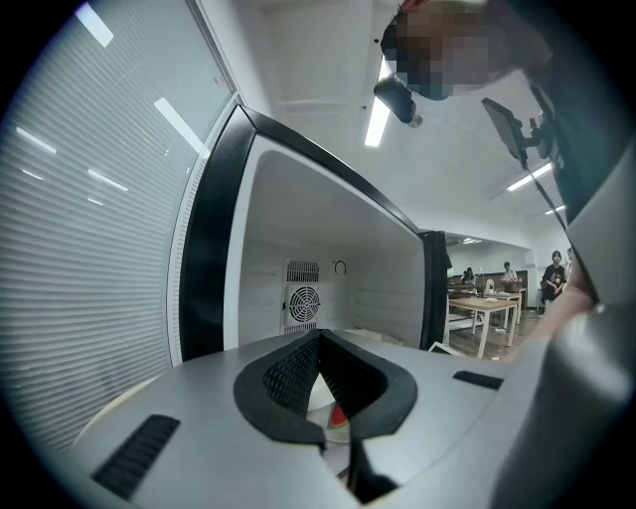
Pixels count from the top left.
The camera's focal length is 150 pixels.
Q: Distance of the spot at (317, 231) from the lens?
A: Estimated at 24.7 centimeters.
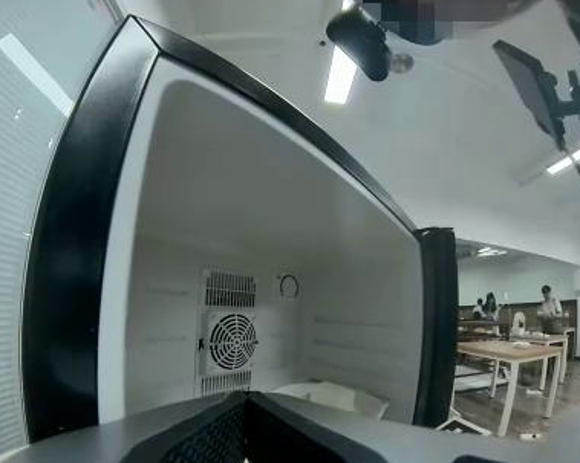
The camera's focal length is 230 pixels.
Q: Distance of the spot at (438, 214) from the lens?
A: Estimated at 309.3 centimeters.
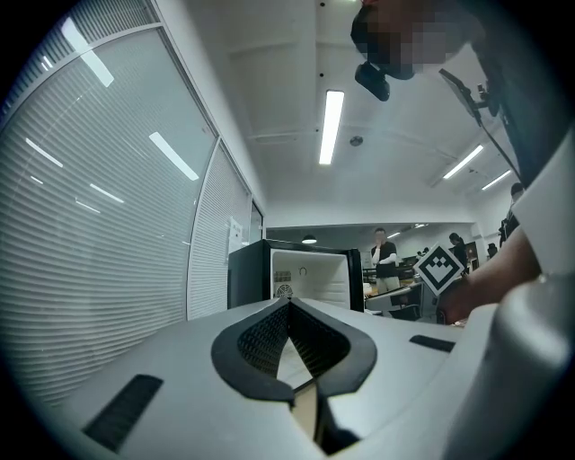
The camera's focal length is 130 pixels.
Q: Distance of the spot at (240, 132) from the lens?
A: Estimated at 164.0 centimeters.
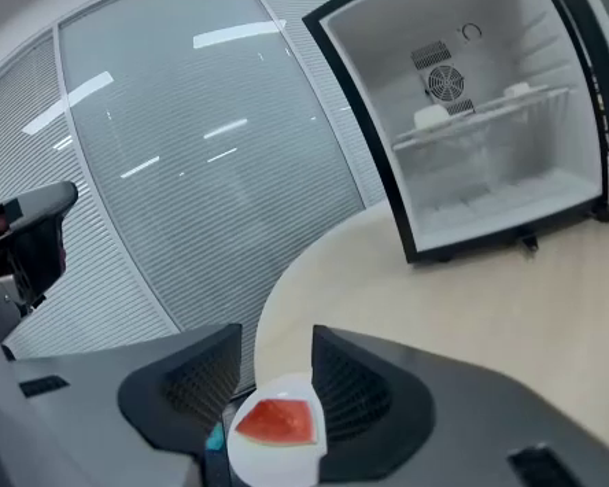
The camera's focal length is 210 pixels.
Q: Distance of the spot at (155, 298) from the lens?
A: Estimated at 73.5 centimeters.
